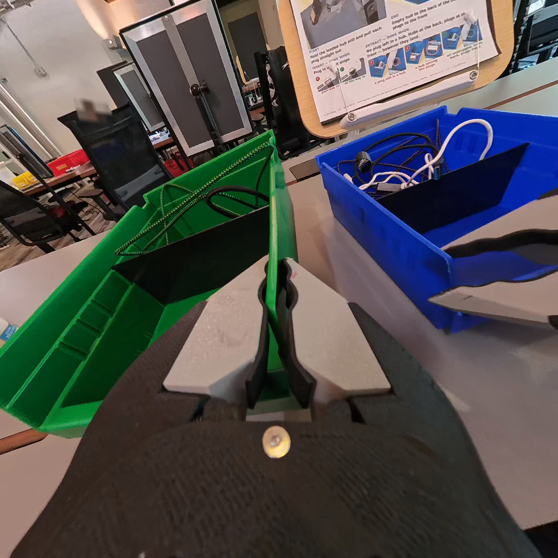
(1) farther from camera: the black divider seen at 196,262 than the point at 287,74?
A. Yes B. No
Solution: B. No
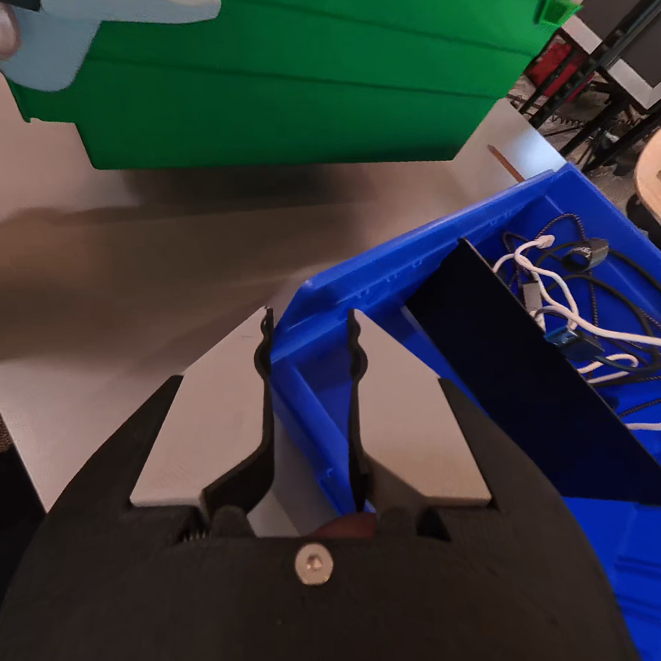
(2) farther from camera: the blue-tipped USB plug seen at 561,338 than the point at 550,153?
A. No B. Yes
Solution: A. No
